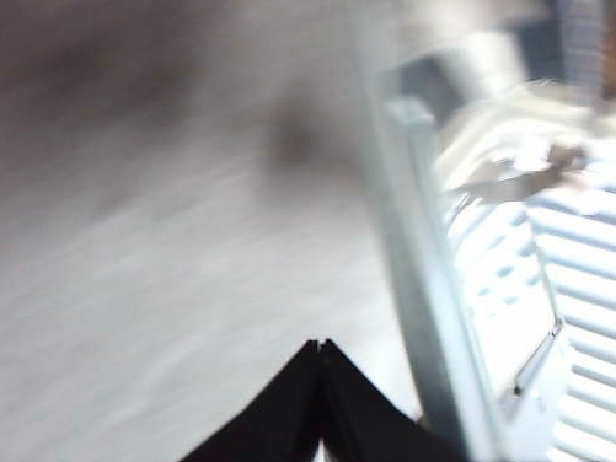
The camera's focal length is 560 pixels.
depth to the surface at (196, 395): 22.3 cm.
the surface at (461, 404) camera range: 20.1 cm.
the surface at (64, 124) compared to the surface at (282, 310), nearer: The surface at (64, 124).
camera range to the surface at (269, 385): 10.4 cm.
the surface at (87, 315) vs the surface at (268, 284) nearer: The surface at (87, 315).
